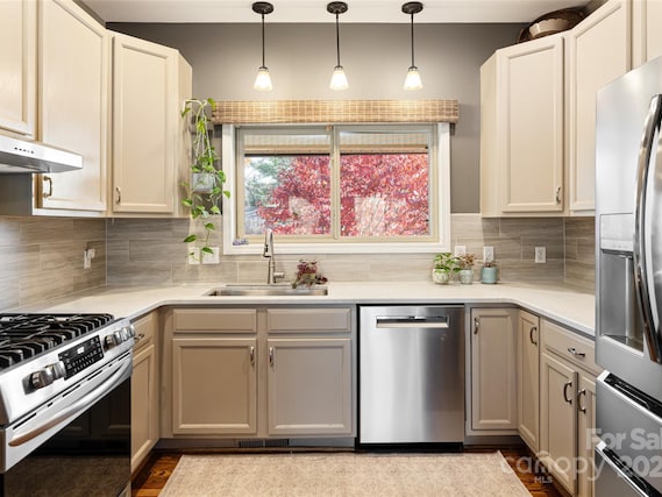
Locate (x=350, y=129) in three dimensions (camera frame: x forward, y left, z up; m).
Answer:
(3.22, -0.14, 0.82)

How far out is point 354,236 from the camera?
10.7ft

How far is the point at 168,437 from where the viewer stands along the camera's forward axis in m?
2.57

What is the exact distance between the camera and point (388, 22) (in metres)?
3.13

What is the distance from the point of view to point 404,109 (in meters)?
3.05

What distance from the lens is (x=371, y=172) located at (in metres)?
3.26

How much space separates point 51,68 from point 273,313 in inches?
60.2

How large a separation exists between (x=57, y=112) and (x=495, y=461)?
2739mm

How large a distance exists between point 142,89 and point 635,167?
8.07 feet

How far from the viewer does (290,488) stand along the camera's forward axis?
226 cm

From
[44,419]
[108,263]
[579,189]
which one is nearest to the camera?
[44,419]

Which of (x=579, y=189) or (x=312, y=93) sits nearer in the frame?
(x=579, y=189)

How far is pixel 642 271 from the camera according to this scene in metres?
1.15

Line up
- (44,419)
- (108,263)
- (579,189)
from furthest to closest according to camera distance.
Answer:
(108,263) > (579,189) > (44,419)

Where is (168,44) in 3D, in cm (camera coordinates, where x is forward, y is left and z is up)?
(312, 109, 136)

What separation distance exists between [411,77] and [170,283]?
204cm

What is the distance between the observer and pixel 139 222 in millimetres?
3111

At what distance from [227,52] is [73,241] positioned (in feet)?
5.10

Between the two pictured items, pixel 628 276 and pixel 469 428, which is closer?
pixel 628 276

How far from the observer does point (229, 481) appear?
234cm

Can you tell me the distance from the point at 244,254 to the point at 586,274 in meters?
2.15

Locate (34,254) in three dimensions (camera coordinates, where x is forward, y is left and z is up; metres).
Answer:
(2.37, 1.50, -0.03)
